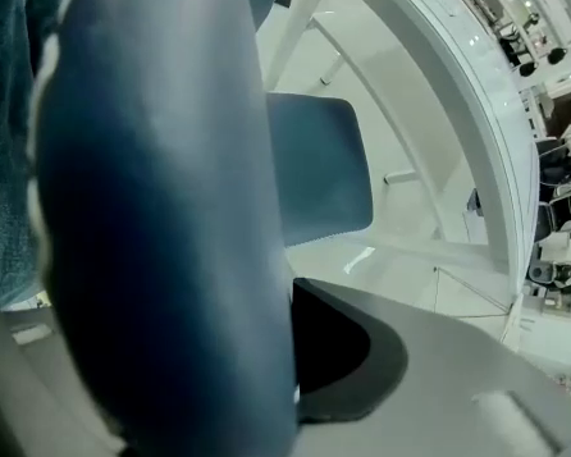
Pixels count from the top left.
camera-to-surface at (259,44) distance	30.8 in.
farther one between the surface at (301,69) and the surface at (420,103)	The surface at (301,69).
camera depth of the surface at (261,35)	30.6 in.
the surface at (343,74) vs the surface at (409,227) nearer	The surface at (343,74).
